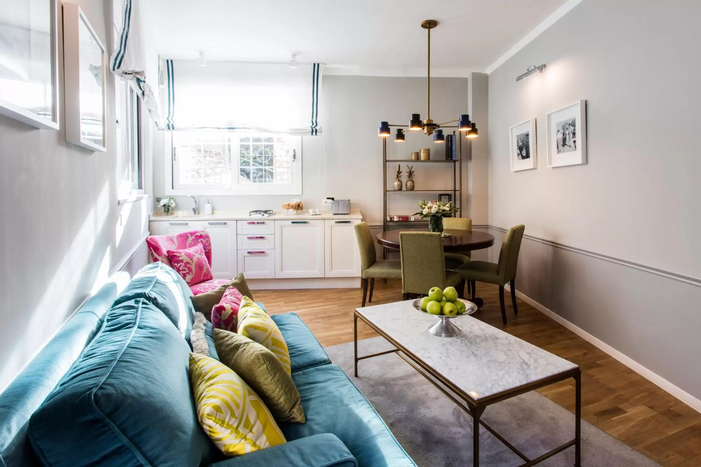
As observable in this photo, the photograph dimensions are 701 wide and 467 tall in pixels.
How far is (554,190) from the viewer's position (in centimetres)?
361

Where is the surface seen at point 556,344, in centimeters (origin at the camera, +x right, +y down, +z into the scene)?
(160, 86, 310)

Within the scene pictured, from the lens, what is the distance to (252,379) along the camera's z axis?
1.31m

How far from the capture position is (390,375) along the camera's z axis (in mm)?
2562

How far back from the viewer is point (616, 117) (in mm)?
2793

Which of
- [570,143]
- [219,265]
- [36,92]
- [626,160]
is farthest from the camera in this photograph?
[219,265]

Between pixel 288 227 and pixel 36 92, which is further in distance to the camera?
pixel 288 227

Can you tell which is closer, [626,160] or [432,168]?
[626,160]

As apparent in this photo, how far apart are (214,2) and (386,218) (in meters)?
2.94

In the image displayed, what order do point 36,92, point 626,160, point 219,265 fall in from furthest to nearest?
point 219,265, point 626,160, point 36,92

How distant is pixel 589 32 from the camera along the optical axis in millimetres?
3086

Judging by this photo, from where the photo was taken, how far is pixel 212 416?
1.01 metres

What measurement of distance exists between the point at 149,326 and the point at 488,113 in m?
4.89

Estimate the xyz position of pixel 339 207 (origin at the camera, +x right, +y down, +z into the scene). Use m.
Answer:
(-0.14, -0.32, 4.92)

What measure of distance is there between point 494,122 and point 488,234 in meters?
1.72

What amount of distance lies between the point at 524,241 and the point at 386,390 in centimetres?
255

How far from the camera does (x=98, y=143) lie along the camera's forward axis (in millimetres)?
2002

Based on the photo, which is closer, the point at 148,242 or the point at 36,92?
the point at 36,92

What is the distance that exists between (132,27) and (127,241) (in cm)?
141

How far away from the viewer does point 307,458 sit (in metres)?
1.02

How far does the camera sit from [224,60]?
477 centimetres

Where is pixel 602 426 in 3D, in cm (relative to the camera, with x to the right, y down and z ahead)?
(127, 97, 200)

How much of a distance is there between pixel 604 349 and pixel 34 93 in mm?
3586
